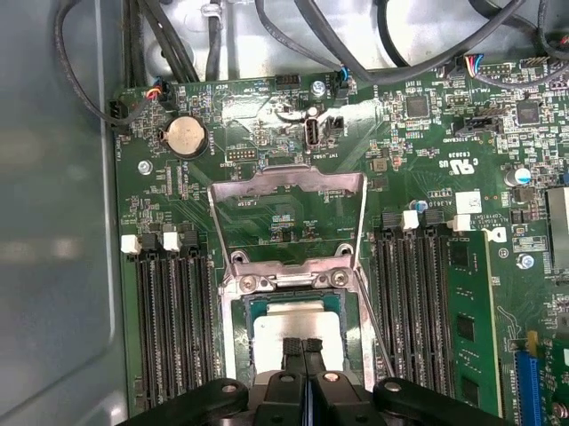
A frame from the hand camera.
1. What's the range from the camera to the cpu cover at <284, 183>? Use a full sentence.
From where the picture was taken, the cpu cover at <284, 183> is about 18.5 centimeters away.
2. Which is farther out, the point at <14, 43> or the point at <201, 67>? Use a full sentence.
Of the point at <14, 43> and the point at <201, 67>, the one farther from the camera is the point at <201, 67>.
3. what depth is the point at <202, 370> at
Use a full sentence.
The depth of the point at <202, 370> is 18.0 centimeters.
